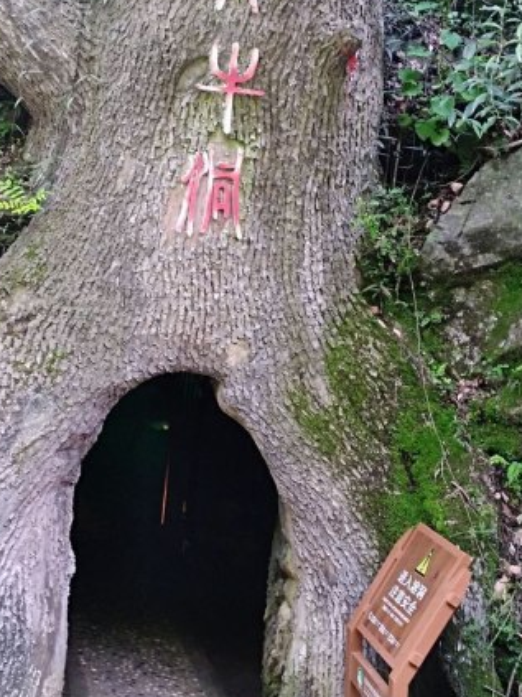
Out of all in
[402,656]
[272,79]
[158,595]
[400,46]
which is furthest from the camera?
[158,595]

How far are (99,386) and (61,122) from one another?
5.15 ft

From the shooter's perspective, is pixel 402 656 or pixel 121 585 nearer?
pixel 402 656

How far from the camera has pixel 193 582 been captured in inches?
331

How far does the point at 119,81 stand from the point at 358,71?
1.40 meters

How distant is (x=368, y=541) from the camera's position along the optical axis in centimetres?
523

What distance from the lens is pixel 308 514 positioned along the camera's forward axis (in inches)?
206

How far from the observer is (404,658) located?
14.5 feet

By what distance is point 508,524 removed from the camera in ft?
17.2

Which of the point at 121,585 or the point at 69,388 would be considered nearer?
the point at 69,388

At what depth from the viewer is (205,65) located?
5.19 m

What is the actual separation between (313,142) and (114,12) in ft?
4.39

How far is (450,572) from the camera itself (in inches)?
176

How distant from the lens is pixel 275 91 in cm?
524

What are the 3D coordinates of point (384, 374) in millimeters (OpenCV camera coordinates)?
(681, 140, 5438)

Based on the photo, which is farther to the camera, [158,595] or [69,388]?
[158,595]

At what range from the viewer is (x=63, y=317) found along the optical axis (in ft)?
16.6

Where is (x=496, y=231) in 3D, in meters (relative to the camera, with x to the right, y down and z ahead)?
(1.38, -0.69, 5.74)

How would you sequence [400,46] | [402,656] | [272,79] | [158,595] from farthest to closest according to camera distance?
[158,595] → [400,46] → [272,79] → [402,656]

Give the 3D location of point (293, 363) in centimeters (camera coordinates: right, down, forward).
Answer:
(17, 8, 528)

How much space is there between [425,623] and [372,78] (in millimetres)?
3111

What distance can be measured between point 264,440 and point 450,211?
1849mm

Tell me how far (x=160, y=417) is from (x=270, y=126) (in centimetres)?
484
